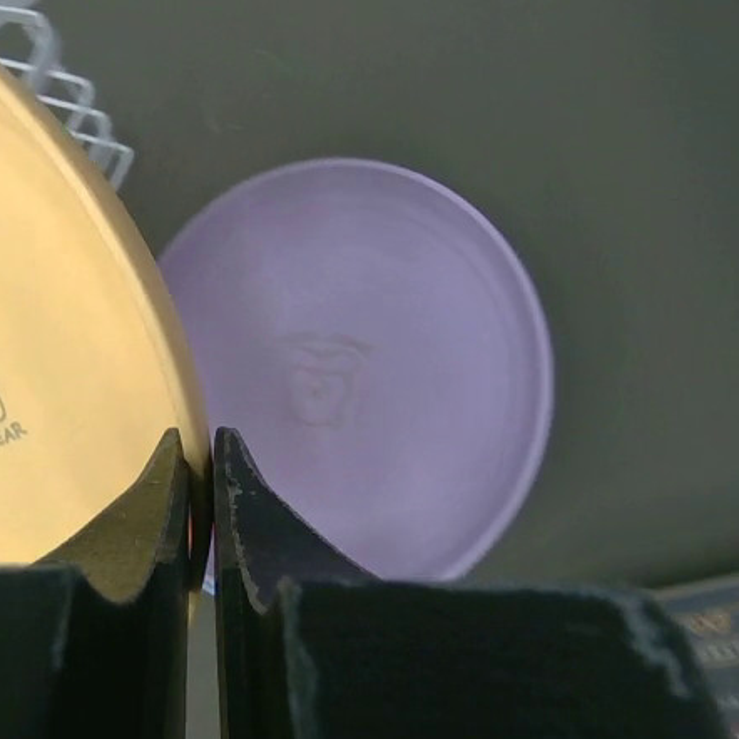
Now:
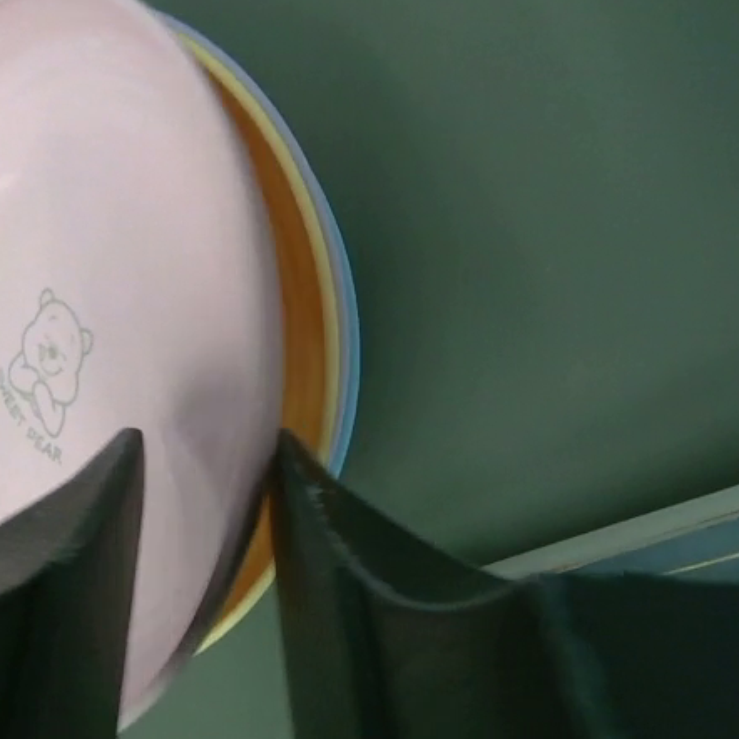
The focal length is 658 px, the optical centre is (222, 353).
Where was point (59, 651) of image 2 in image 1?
on the gripper
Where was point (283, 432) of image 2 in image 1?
on the gripper
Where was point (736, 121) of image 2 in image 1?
out of view
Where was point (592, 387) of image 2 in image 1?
[707, 472]
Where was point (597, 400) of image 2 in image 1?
[711, 482]
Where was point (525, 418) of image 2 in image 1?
[654, 489]
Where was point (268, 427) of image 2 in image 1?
moved
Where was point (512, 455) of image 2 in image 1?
[642, 515]
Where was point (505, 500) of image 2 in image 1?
[634, 548]
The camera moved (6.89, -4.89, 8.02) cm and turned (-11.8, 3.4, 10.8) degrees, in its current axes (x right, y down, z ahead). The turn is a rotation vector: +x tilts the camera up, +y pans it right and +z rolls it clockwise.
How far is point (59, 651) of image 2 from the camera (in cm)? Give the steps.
Match in image 1: it moves with the camera, so can't triangulate
Depth by eye ≈ 7.0 cm
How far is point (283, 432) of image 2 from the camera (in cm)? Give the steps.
Match in image 1: it moves with the camera, so can't triangulate
Depth by eye ≈ 13.8 cm
